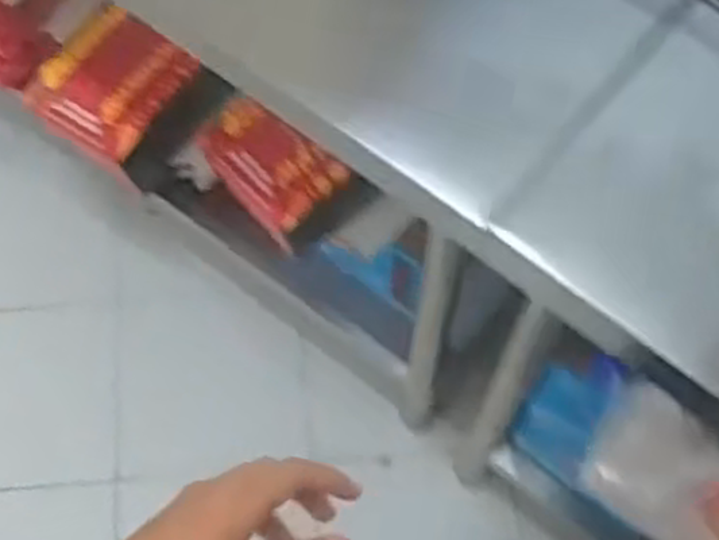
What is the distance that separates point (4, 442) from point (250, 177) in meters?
0.802

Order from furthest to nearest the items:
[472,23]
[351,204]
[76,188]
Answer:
1. [76,188]
2. [351,204]
3. [472,23]

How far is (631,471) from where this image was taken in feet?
3.353

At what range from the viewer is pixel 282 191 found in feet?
4.088

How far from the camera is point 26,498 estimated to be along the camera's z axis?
173.4 cm

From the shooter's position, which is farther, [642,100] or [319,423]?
[319,423]

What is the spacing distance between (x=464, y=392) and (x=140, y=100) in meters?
0.618

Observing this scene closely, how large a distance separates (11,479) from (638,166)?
3.959ft

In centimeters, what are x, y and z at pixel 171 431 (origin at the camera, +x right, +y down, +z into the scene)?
(-32.6, 28.1, 177.8)

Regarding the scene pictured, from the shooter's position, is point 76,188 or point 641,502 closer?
point 641,502

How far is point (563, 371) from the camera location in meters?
1.113

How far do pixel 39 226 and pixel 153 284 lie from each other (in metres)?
0.224

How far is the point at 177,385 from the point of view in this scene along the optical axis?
1.786 meters

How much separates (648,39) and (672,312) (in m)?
0.288

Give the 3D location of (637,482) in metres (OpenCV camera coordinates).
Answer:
(0.271, 0.207, 1.015)

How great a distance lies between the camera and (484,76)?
1.077 metres

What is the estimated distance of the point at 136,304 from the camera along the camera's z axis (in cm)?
177.6

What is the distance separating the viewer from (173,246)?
1.756 meters

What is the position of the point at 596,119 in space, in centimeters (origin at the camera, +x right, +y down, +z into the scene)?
(23.4, -14.9, 102.5)

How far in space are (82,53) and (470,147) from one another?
0.619 metres

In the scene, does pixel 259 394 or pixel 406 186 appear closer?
pixel 406 186

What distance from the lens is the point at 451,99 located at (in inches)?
43.25

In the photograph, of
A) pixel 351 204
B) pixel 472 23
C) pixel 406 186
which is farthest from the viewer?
pixel 351 204
